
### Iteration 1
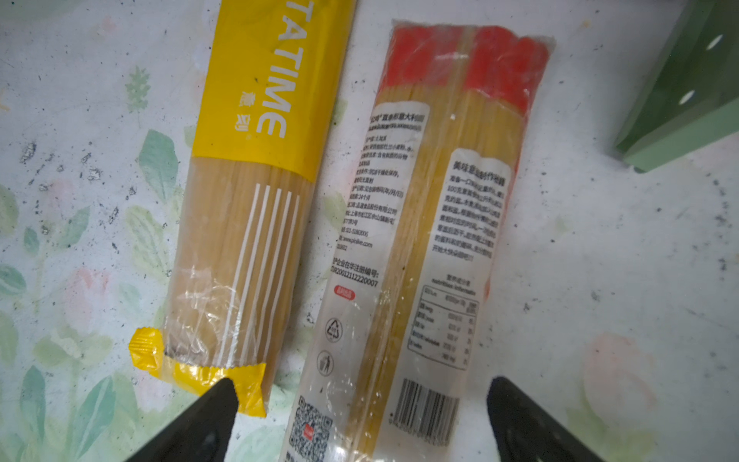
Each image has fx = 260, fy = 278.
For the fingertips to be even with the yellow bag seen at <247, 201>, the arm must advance 0.073 meters.
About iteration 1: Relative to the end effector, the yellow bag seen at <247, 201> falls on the left.

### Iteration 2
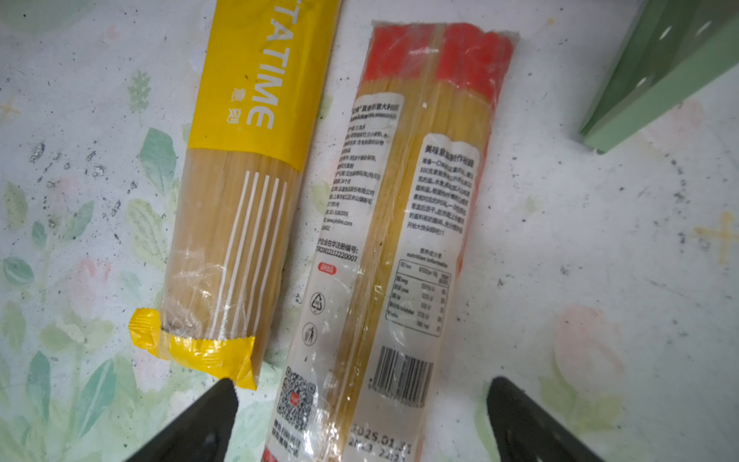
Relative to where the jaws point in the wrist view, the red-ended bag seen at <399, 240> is 0.029 meters up.

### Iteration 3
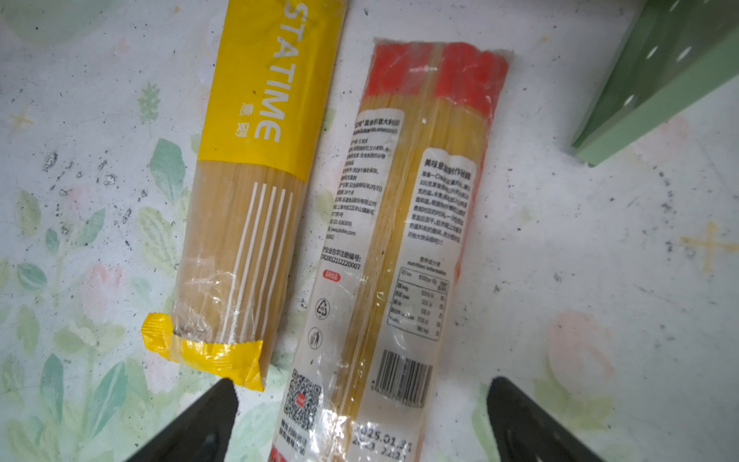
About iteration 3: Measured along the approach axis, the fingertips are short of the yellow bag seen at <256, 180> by 0.098 meters.
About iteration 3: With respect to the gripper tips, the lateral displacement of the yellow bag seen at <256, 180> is 0.063 meters left.
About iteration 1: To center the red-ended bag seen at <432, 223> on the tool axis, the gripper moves 0.035 meters right and 0.040 meters up.
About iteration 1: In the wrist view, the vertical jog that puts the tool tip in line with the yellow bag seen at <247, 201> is 0.045 meters up.
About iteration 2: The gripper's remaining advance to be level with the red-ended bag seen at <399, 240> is 0.058 meters.
